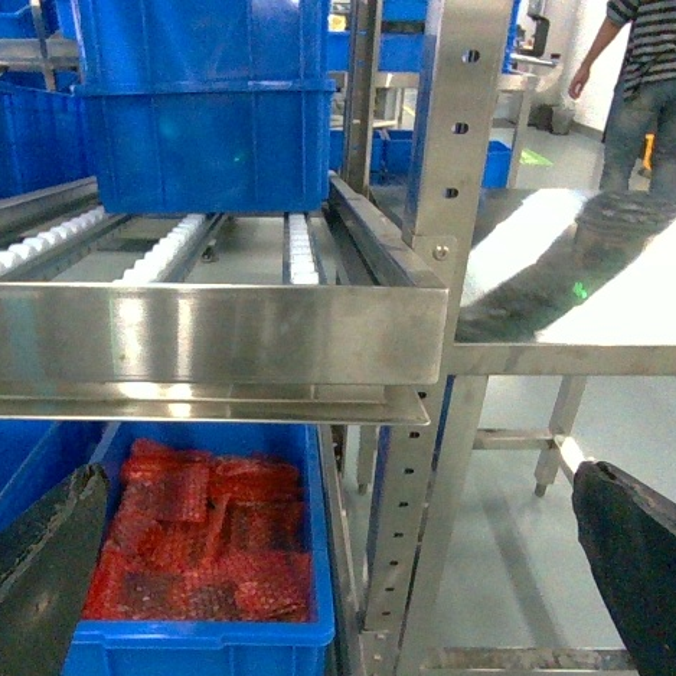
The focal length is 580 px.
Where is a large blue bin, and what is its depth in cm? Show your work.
Location: (141, 46)
Edges: (82, 46), (325, 46)
Apparent size = 325 - 82 = 243 px
Actual size ≈ 31.3 cm
Depth = focal length * actual size / apparent size = 580 * 31.3 / 243 = 74.7 cm
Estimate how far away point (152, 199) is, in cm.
82.1
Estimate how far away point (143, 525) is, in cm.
84.2
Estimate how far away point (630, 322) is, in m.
0.628
